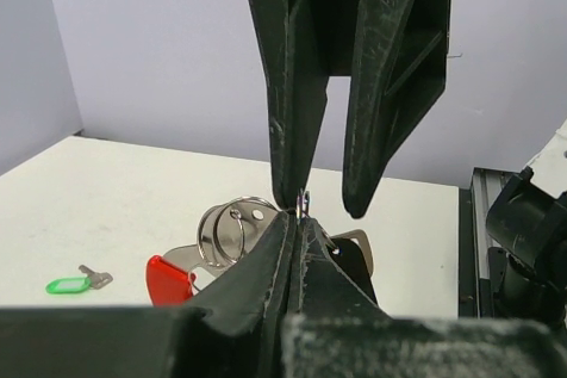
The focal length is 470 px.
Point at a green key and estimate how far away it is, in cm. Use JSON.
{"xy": [75, 285], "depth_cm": 51.6}
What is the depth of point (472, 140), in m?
0.724
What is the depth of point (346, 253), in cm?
15.6
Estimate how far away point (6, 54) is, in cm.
72.8
